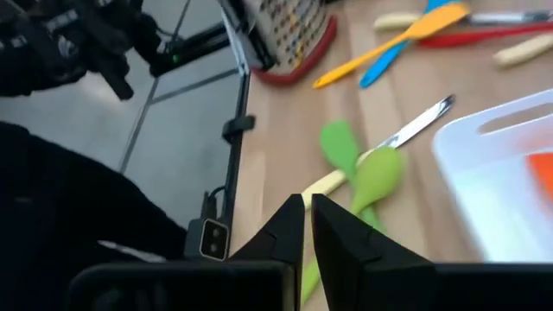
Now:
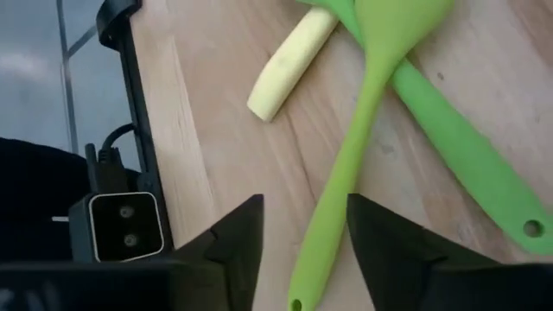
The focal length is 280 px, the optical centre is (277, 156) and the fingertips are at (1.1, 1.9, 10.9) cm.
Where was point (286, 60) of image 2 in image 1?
[320, 188]
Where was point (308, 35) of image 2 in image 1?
[333, 180]
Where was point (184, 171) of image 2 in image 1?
[247, 222]
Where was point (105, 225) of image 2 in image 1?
[206, 236]
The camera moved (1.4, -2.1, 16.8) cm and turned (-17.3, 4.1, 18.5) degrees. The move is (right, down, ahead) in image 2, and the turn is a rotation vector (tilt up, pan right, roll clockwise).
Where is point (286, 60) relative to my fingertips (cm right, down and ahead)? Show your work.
Same point in image 1: (320, 188)
Lens distortion: small, but there's too little parallax to triangulate reliably
Depth ≈ 14.0 cm
Right of the camera = (x - centre x) * depth / focal length = (286 - 277) * 14.0 / 280 = 0.5 cm
Down from the camera = (y - centre y) * depth / focal length = (60 - 156) * 14.0 / 280 = -4.8 cm
Offset = (right, down, depth) - fingertips = (0.5, -4.8, 14.0) - (1.1, 1.9, 10.9) = (-0.6, -6.7, 3.1) cm
Between the fingers? no
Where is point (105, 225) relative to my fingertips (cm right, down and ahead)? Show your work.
Same point in image 1: (206, 236)
Lens distortion: small
Corrected for the turn = (206, 236) rotated by (17.3, -4.1, -18.5) degrees = (204, 172)
Shift in x = 204 - 105 = 99 px
Pixels from centre = 204 - 277 = -73 px
Depth = (focal length * move right - pixels from centre * move ahead) / shift = (280 * 1.4 - (-73) * 16.8) / 99 = (392 - (-1226.4)) / 99 = 1618.4 / 99 = 16.3 cm
Right of the camera = (x - centre x) * depth / focal length = (105 - 277) * 16.3 / 280 = -10.0 cm
Down from the camera = (y - centre y) * depth / focal length = (225 - 156) * 16.3 / 280 = 4.0 cm
Offset = (right, down, depth) - fingertips = (-10.0, 4.0, 16.3) - (1.1, 1.9, 10.9) = (-11.1, 2.1, 5.4) cm
Between the fingers? no
